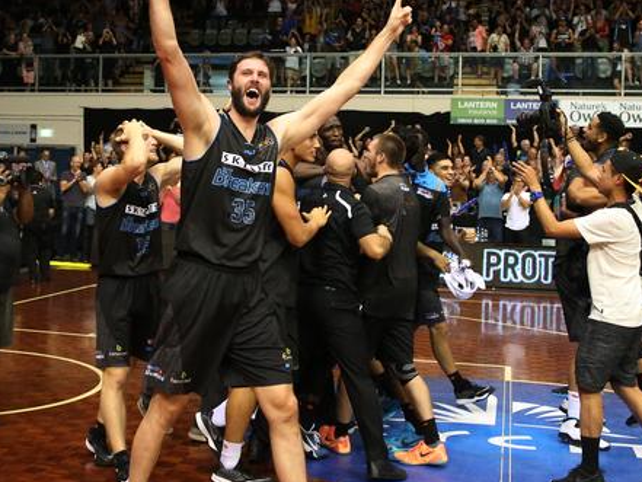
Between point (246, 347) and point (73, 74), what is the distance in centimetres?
1940

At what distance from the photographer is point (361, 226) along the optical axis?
5394 millimetres

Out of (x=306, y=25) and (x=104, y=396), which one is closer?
(x=104, y=396)

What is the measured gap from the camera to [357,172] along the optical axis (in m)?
6.26

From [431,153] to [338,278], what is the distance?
2315mm

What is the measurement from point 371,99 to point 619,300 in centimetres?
1504

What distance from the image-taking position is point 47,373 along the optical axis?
27.5 ft

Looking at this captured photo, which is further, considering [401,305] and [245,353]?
[401,305]

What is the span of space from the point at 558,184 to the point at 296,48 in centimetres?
1434

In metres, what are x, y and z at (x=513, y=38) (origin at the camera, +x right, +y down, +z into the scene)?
(4.54, -4.79, 21.56)

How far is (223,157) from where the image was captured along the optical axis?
4151 mm

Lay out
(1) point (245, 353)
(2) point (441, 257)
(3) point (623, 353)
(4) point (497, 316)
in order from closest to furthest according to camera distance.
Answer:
(1) point (245, 353)
(3) point (623, 353)
(2) point (441, 257)
(4) point (497, 316)

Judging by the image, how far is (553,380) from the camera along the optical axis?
857 cm

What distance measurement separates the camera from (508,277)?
52.4ft

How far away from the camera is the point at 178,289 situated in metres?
4.19

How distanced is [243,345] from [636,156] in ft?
9.01

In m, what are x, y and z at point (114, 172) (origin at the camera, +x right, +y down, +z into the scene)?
(-1.18, -0.39, 5.28)

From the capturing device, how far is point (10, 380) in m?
8.08

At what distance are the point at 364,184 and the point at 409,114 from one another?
1377 centimetres

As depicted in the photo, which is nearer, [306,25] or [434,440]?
[434,440]

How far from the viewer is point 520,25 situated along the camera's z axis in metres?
22.0

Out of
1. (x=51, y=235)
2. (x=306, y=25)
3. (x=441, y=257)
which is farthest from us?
(x=306, y=25)

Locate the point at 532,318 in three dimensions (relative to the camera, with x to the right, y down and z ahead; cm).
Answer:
(292, 107, 1263)
